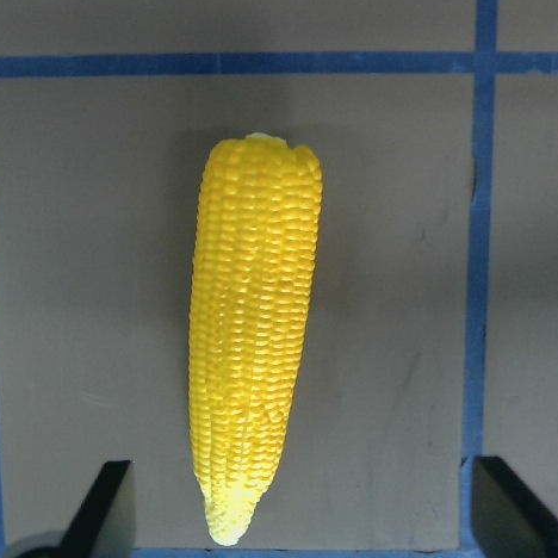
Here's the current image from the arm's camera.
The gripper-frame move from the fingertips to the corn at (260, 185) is 1.0 cm to the left, 8.6 cm up and 6.1 cm forward.
